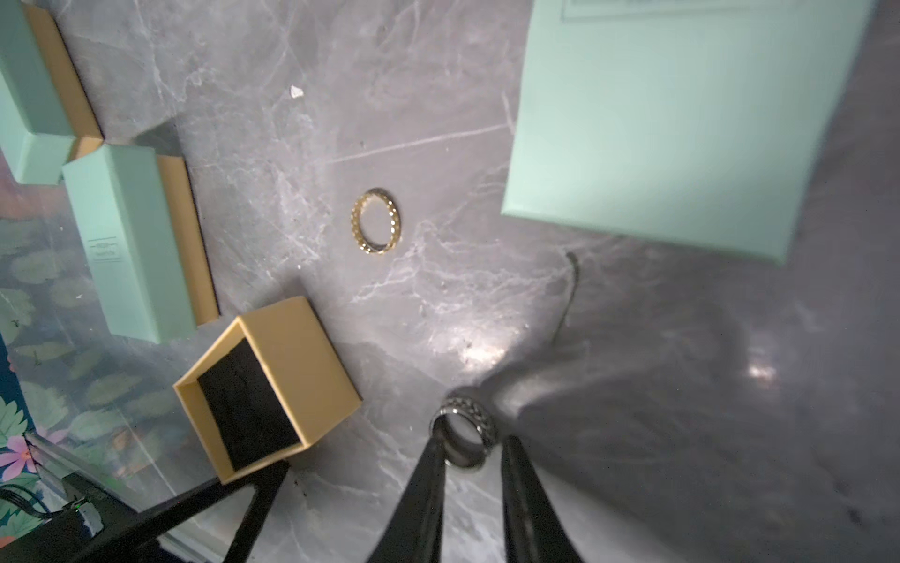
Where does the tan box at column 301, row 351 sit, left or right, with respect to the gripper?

Left

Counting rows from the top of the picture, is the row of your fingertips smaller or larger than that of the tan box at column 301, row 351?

Larger

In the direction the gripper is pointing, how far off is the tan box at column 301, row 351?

3.1cm

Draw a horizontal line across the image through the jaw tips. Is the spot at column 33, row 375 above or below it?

Above

